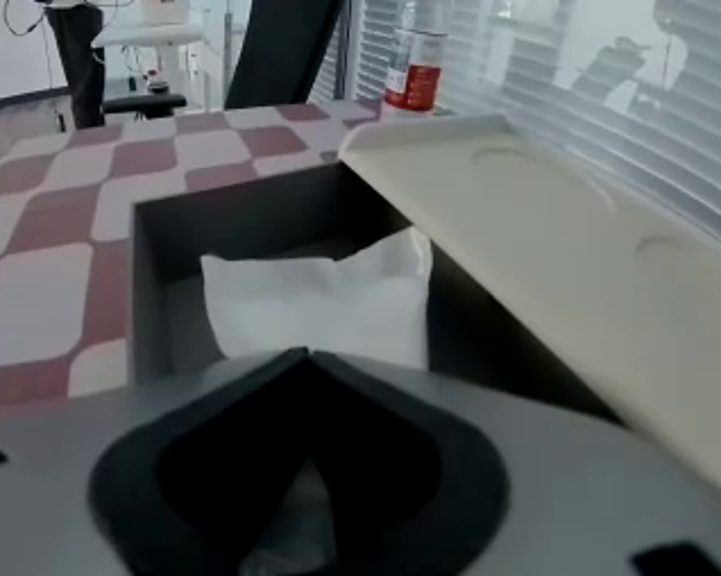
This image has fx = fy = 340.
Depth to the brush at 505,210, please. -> brush not visible
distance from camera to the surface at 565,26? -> 31.5cm
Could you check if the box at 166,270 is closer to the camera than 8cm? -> no
